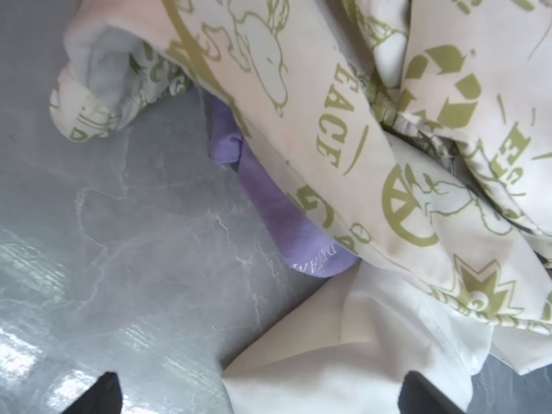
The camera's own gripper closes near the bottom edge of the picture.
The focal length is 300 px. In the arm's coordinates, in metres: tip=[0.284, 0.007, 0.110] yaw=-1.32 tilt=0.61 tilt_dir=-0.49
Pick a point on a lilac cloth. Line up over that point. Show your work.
Lilac cloth: pixel (310, 251)
Where the gripper would land: (193, 305)
Gap right in the image ≈ 0.050 m
Gap up in the image ≈ 0.034 m
Image right, in the arm's axes = (cos(yaw), sin(yaw)) = (cos(-1.32), sin(-1.32)) = (0.248, -0.969)
Image up, in the arm's axes = (-sin(yaw), cos(yaw)) = (0.969, 0.248)
Move = gap right × image right + gap up × image up = 0.050 × (0.248, -0.969) + 0.034 × (0.969, 0.248) = (0.045, -0.040) m
Target = tip + move = (0.284, 0.007) + (0.045, -0.040) = (0.329, -0.033) m
Length of the move = √(0.045² + (-0.040)²) = 0.060 m
Already lined up (within 0.02 m)? 0.060 ≥ 0.02, so no
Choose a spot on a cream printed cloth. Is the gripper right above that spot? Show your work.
Cream printed cloth: pixel (464, 105)
Where the gripper would land: (193, 305)
Gap right in the image ≈ 0.070 m
Gap up in the image ≈ 0.087 m
Image right, in the arm's axes = (cos(yaw), sin(yaw)) = (cos(-1.32), sin(-1.32)) = (0.248, -0.969)
Image up, in the arm's axes = (-sin(yaw), cos(yaw)) = (0.969, 0.248)
Move = gap right × image right + gap up × image up = 0.070 × (0.248, -0.969) + 0.087 × (0.969, 0.248) = (0.102, -0.046) m
Target = tip + move = (0.284, 0.007) + (0.102, -0.046) = (0.386, -0.039) m
Length of the move = √(0.102² + (-0.046)²) = 0.112 m
Lined up (within 0.02 m)? 0.112 ≥ 0.02, so no
